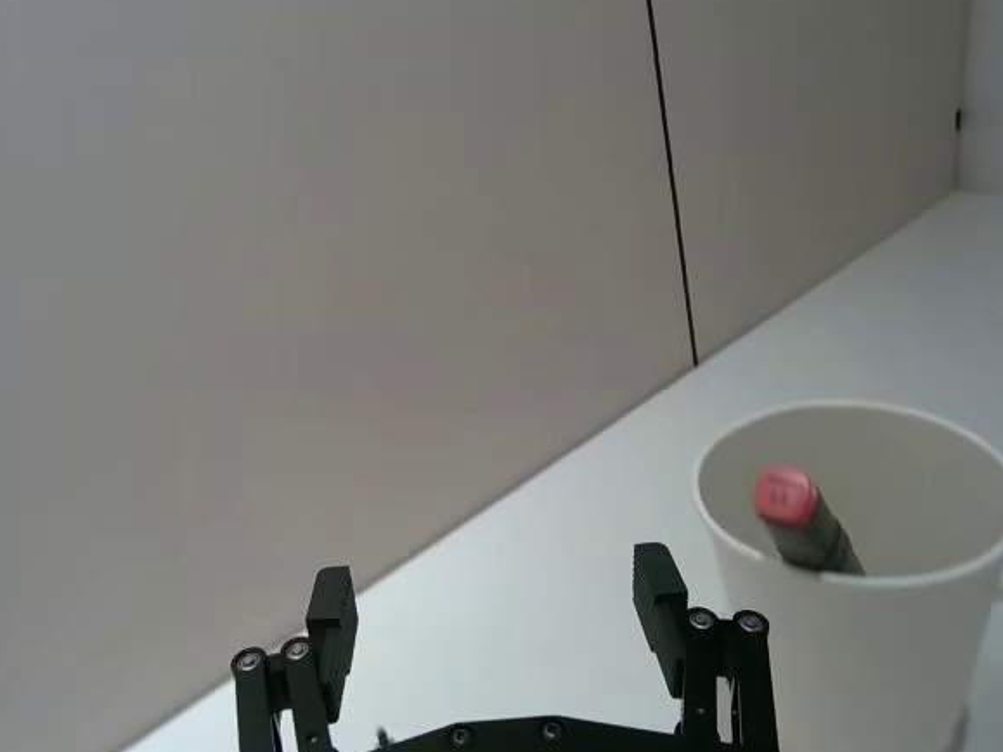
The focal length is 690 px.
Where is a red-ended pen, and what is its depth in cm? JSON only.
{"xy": [808, 534], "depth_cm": 15.6}
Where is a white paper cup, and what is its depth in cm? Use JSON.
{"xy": [873, 652], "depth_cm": 18.1}
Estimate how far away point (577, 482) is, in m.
0.413
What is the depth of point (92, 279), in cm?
26.9
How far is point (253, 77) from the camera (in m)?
0.286
